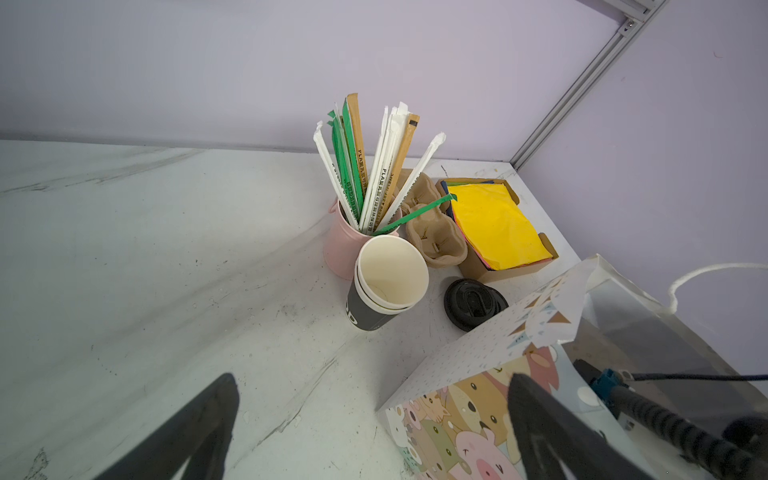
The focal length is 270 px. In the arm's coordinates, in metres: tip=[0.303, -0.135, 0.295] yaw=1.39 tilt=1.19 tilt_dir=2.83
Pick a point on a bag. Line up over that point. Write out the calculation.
Bag: at (477, 373)
Spot straight below the gripper: (299, 451)
Offset right in the image ≈ 0.089 m
Offset up in the image ≈ 0.027 m
Image right, in the arm's axes = (cos(yaw), sin(yaw)) = (cos(1.39), sin(1.39)) = (0.180, 0.984)
Image up, in the arm's axes = (-sin(yaw), cos(yaw)) = (-0.984, 0.180)
Move = offset right · image right + offset up · image up = 0.089 · (0.180, 0.984) + 0.027 · (-0.984, 0.180) = (-0.011, 0.092) m
Target = tip + move = (0.303, -0.135) + (-0.011, 0.092) = (0.292, -0.043) m
Distance to move = √((-0.011)² + 0.092²) = 0.093 m
Lined up already (within 0.02 m)? 0.093 ≥ 0.02, so no
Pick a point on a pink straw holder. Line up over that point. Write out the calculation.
Pink straw holder: at (340, 245)
Spot straight below the gripper: (299, 451)
Offset right in the image ≈ 0.009 m
Offset up in the image ≈ 0.215 m
Image right, in the arm's axes = (cos(yaw), sin(yaw)) = (cos(1.39), sin(1.39)) = (0.180, 0.984)
Image up, in the arm's axes = (-sin(yaw), cos(yaw)) = (-0.984, 0.180)
Move = offset right · image right + offset up · image up = 0.009 · (0.180, 0.984) + 0.215 · (-0.984, 0.180) = (-0.210, 0.048) m
Target = tip + move = (0.303, -0.135) + (-0.210, 0.048) = (0.093, -0.087) m
Distance to move = √((-0.210)² + 0.048²) = 0.215 m
Lined up already (within 0.02 m)? 0.215 ≥ 0.02, so no
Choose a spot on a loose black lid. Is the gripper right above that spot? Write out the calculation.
Loose black lid: at (473, 304)
Spot straight below the gripper: (299, 451)
Offset right in the image ≈ 0.247 m
Offset up in the image ≈ 0.185 m
Image right, in the arm's axes = (cos(yaw), sin(yaw)) = (cos(1.39), sin(1.39)) = (0.180, 0.984)
Image up, in the arm's axes = (-sin(yaw), cos(yaw)) = (-0.984, 0.180)
Move = offset right · image right + offset up · image up = 0.247 · (0.180, 0.984) + 0.185 · (-0.984, 0.180) = (-0.138, 0.276) m
Target = tip + move = (0.303, -0.135) + (-0.138, 0.276) = (0.165, 0.141) m
Distance to move = √((-0.138)² + 0.276²) = 0.309 m
Lined up (within 0.02 m)? 0.309 ≥ 0.02, so no
